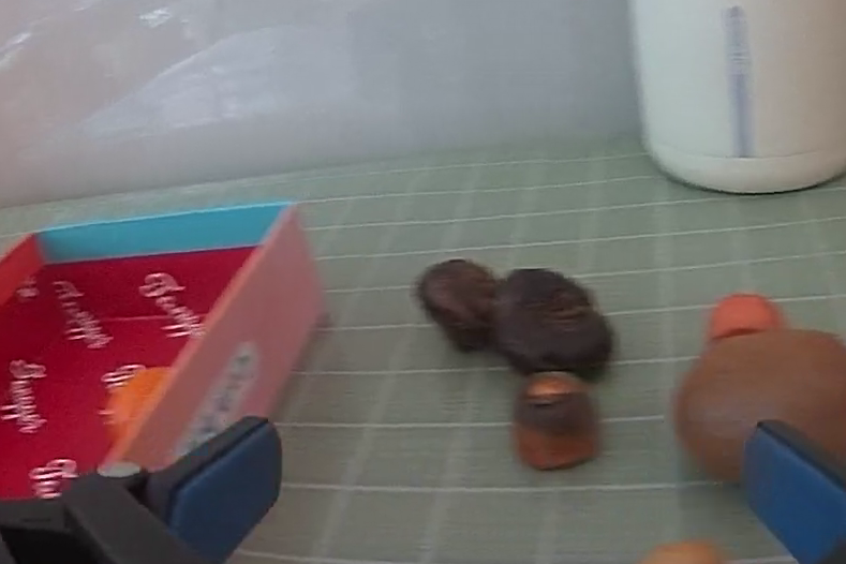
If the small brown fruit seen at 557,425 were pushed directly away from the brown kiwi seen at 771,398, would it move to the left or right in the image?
left
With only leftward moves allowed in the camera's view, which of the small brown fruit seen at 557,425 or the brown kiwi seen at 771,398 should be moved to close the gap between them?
the brown kiwi
